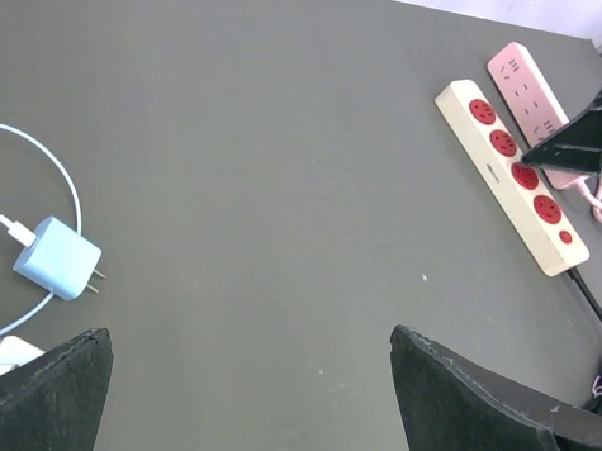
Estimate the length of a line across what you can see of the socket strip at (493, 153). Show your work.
Physical span ≈ 24.5 cm
Opposite edges: (449, 85), (570, 268)
Span in the image = √((570 - 449)² + (268 - 85)²) = 219 px
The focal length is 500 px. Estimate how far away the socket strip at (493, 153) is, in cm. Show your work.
Depth = focal length × physical span / span in the image = 500 × 24.5 / 219 = 55.9 cm
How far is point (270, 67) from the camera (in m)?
0.523
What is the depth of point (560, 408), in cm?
8.6
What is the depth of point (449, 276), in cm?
48.9
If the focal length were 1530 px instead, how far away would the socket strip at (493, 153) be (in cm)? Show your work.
Depth = focal length × physical span / span in the image = 1530 × 24.5 / 219 = 171.2 cm
